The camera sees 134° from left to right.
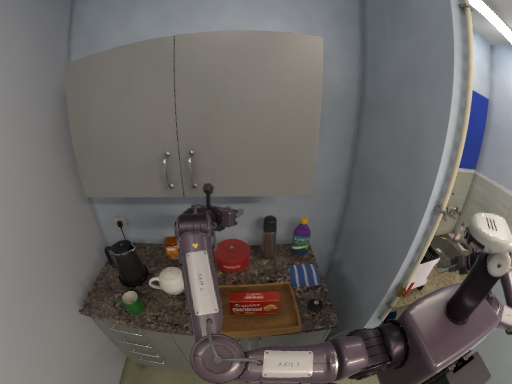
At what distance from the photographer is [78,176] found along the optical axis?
3.403 ft

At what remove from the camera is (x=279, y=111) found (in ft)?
2.29

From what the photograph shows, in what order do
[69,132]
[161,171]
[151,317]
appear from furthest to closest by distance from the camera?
1. [69,132]
2. [151,317]
3. [161,171]

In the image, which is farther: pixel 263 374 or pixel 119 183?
pixel 119 183

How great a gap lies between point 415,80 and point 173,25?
1067 mm

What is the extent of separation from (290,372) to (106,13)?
5.163ft

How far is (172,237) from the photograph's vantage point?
1.21 metres

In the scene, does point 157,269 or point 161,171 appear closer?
point 161,171

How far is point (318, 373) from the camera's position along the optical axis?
11.31 inches

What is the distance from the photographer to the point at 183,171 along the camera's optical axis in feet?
2.53

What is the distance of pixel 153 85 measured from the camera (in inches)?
24.73

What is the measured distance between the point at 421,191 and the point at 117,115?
3.670 ft

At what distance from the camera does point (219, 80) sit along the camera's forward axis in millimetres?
642

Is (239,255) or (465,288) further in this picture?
(239,255)

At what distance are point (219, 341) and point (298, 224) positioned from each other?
1.05 m

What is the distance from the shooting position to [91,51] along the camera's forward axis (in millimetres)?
772

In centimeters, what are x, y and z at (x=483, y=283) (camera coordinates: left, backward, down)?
(-44.2, -23.1, 17.8)

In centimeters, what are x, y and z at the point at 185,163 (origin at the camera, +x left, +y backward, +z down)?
(25.5, -75.9, -10.3)

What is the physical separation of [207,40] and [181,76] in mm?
148

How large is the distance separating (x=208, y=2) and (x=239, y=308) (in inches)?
55.41

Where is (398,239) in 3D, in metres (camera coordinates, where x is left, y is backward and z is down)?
(-0.570, -0.735, 0.190)

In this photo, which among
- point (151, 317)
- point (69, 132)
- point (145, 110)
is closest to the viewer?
point (145, 110)

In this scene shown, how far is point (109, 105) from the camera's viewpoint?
0.64 m
